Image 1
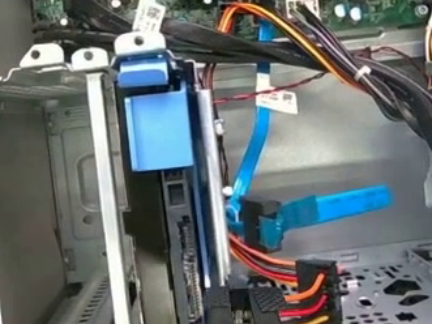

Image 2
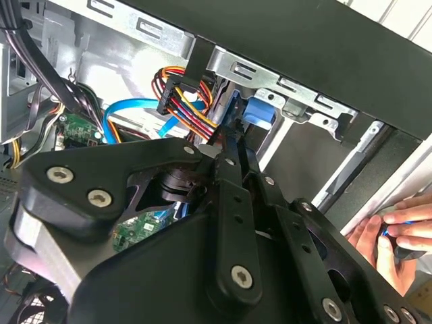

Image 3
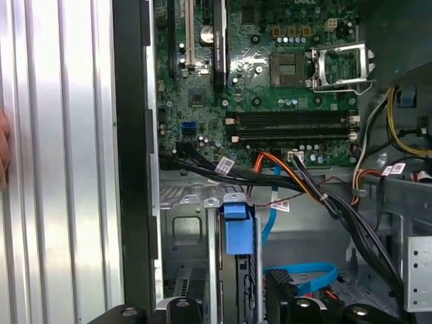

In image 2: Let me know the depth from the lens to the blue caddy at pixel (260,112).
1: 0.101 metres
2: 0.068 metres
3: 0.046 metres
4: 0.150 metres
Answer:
4: 0.150 metres
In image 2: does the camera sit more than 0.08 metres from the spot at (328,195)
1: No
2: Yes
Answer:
2: Yes
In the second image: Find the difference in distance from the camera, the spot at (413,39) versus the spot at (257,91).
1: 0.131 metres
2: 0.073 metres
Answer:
1: 0.131 metres
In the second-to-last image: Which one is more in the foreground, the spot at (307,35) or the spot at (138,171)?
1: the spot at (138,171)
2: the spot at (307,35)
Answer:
1: the spot at (138,171)
